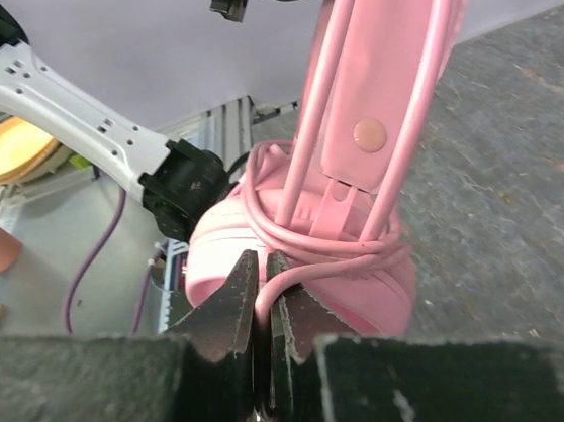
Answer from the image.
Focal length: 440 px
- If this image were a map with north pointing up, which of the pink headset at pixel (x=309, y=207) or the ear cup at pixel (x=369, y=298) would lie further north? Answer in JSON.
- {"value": "the pink headset"}
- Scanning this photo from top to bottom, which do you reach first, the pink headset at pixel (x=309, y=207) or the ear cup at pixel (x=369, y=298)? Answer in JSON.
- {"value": "the pink headset"}
